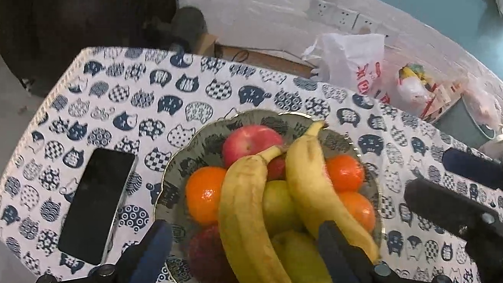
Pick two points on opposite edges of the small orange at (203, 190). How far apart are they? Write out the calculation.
Physical size ≈ 5.8 cm
Opposite edges: (198, 222), (208, 166)
Size in the image = sqrt((208 - 198)^2 + (222 - 166)^2) = 57 px
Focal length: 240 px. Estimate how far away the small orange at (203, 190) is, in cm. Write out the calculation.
Distance from the camera = focal length * physical size / size in the image = 240 * 5.8 / 57 = 24.4 cm
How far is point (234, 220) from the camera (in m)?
0.168
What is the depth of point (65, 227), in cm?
22.9
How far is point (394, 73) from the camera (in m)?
0.653
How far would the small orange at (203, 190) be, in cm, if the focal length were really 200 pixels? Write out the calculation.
Distance from the camera = focal length * physical size / size in the image = 200 * 5.8 / 57 = 20.4 cm
